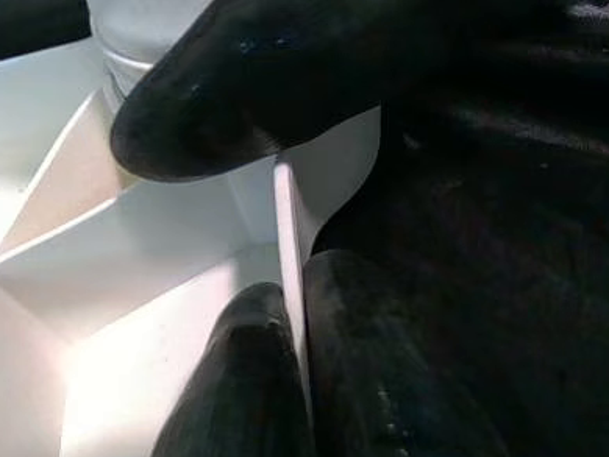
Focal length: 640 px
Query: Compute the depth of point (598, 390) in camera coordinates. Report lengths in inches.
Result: 4.4 in
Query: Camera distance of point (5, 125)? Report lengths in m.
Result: 0.173 m
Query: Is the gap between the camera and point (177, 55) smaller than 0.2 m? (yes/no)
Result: Yes
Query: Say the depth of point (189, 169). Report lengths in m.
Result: 0.100 m
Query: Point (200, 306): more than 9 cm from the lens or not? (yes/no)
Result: Yes
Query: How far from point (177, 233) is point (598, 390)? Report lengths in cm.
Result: 8.2 cm
